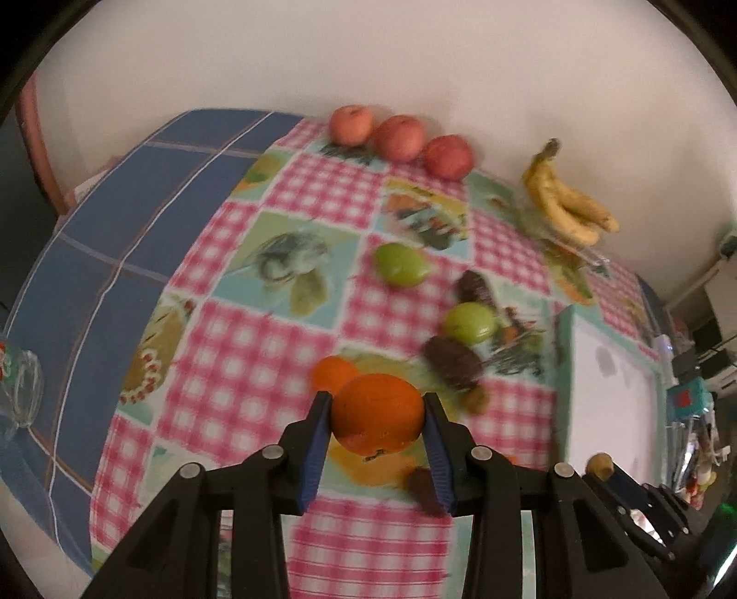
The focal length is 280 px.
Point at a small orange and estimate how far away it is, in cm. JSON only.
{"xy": [331, 373], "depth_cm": 18.9}
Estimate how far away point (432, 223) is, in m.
0.319
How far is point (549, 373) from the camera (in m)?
0.270
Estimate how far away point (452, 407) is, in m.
0.229
